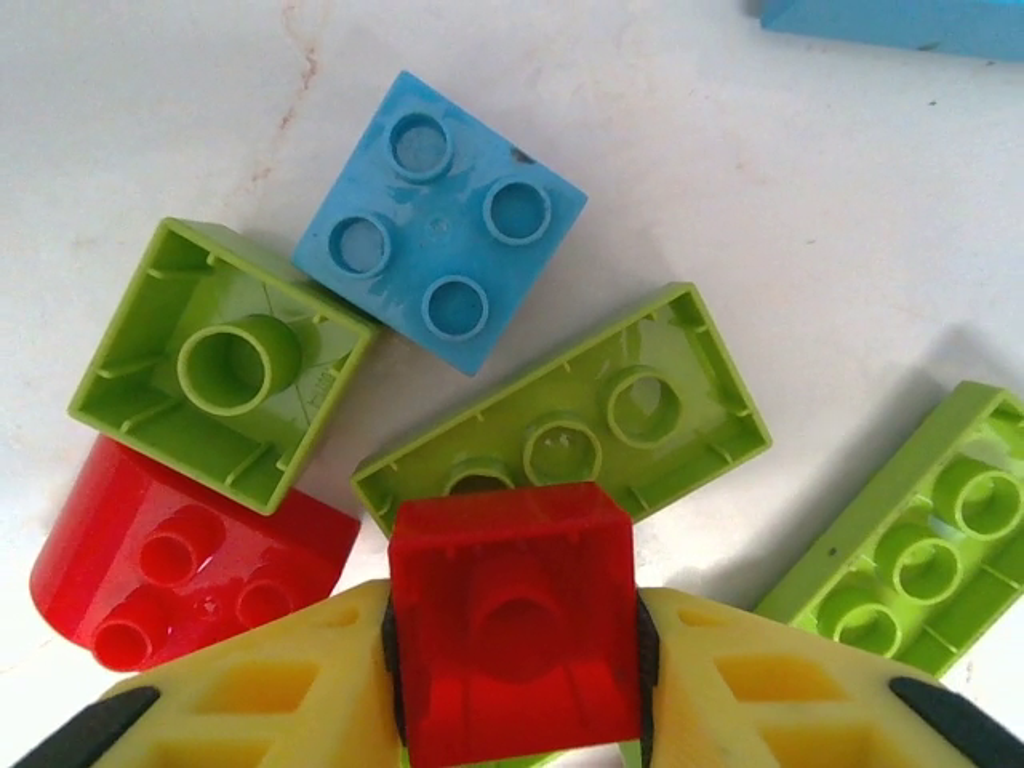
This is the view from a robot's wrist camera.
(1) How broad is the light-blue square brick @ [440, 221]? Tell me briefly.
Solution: Width-wise, the light-blue square brick @ [440, 221] comes in at 31 millimeters.
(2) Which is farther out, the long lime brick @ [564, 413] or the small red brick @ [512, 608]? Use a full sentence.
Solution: Of the pair the long lime brick @ [564, 413] and the small red brick @ [512, 608], the one farther out is the long lime brick.
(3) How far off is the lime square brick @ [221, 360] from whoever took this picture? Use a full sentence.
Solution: Seen from the camera, the lime square brick @ [221, 360] lies at a depth of 95 millimeters.
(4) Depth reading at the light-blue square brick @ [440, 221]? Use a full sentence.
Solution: From where the picture was taken, the light-blue square brick @ [440, 221] is about 90 millimeters away.
